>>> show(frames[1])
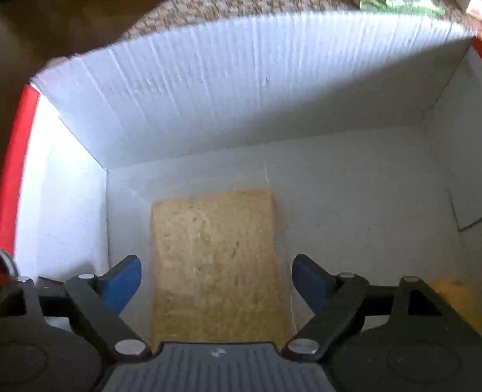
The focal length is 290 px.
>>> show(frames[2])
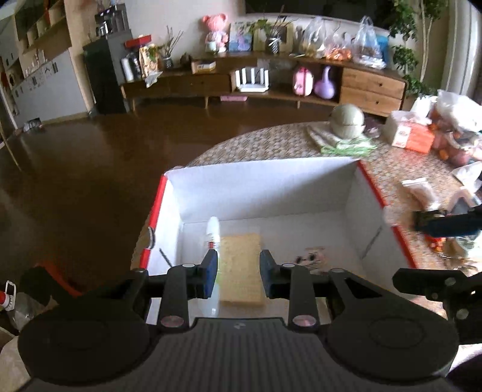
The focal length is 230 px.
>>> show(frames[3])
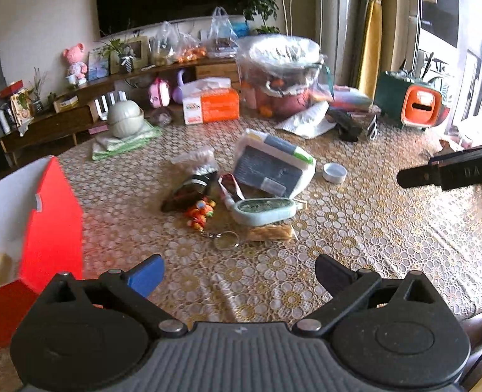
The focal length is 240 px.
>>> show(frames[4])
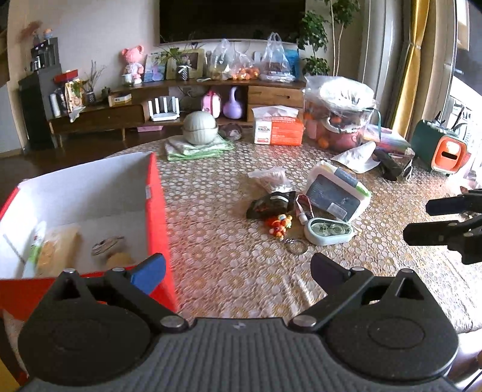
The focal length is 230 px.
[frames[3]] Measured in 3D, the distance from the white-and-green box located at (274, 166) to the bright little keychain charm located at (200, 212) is 11.6 centimeters.
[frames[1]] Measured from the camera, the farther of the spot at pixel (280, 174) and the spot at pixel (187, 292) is the spot at pixel (280, 174).
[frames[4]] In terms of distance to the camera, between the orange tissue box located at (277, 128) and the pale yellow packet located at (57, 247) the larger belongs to the orange tissue box.
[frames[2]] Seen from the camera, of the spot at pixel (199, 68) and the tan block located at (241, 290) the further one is the spot at pixel (199, 68).
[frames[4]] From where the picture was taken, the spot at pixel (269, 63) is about 149.7 centimeters away.
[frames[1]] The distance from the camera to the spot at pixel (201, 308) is 15.1 centimeters.
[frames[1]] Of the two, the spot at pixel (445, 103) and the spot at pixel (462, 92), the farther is the spot at pixel (445, 103).
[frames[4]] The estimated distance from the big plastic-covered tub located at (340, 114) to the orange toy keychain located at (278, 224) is 38.6 centimeters.
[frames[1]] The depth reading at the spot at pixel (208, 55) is 13.7 centimeters.
